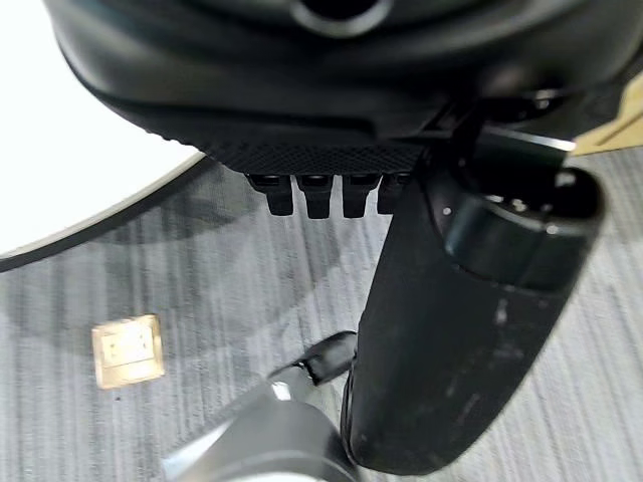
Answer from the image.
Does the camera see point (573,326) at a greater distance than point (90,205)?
Yep.
